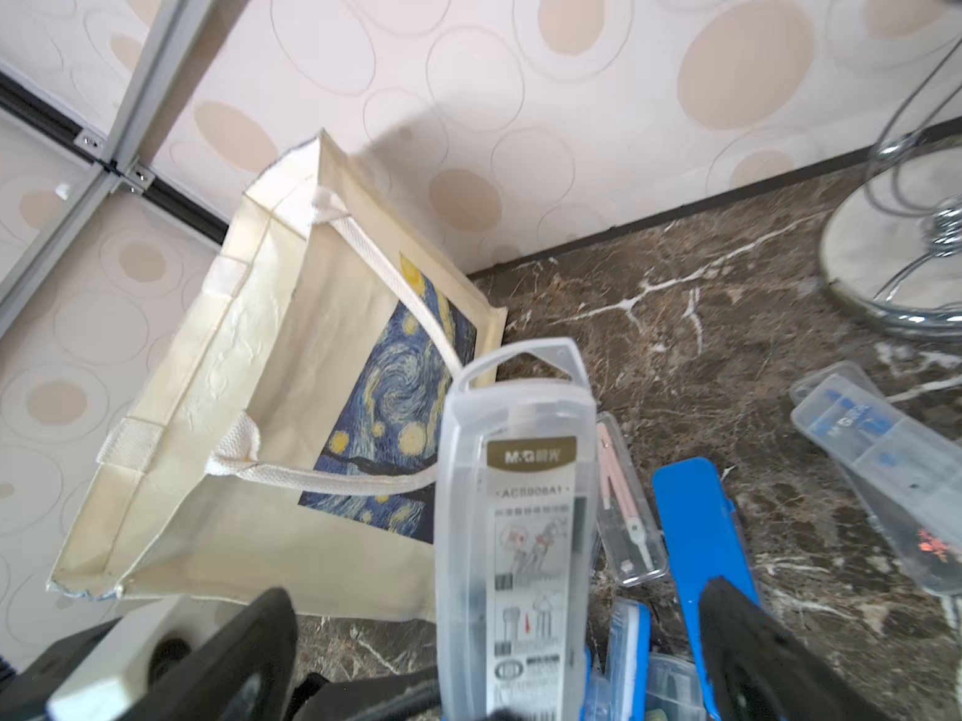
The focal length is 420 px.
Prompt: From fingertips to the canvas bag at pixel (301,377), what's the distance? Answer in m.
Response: 0.237 meters

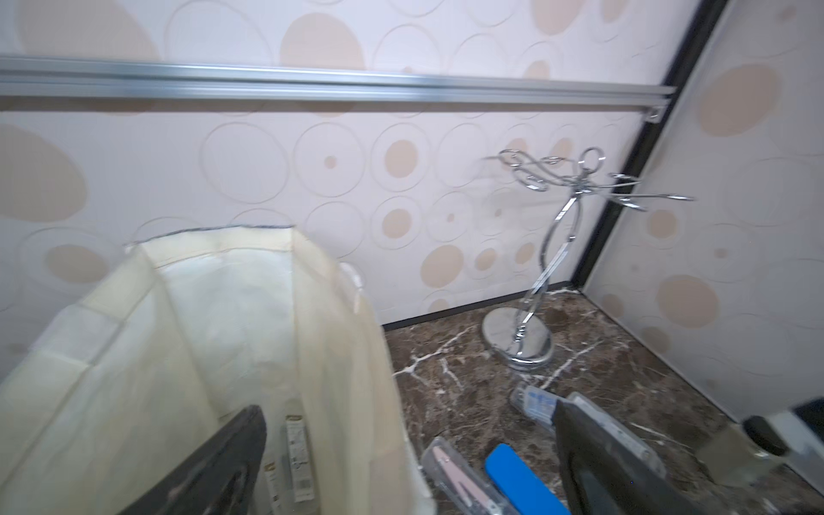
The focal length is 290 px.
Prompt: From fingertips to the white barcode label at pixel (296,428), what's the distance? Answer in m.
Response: 0.396 meters

